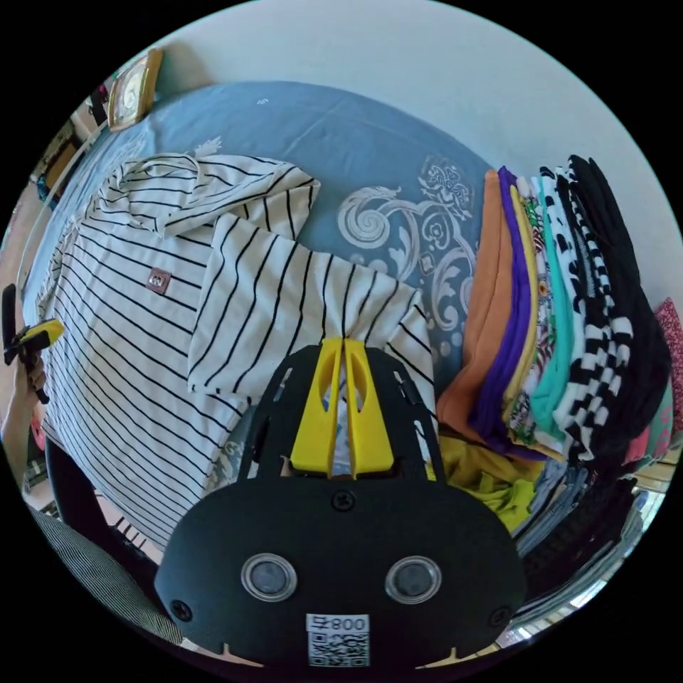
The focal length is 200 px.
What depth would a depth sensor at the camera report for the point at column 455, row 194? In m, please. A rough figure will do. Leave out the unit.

0.31

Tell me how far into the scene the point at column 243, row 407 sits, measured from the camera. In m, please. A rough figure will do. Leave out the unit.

0.24

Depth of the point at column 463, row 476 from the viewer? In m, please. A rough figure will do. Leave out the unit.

0.28

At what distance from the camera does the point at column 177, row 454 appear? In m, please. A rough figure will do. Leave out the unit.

0.23

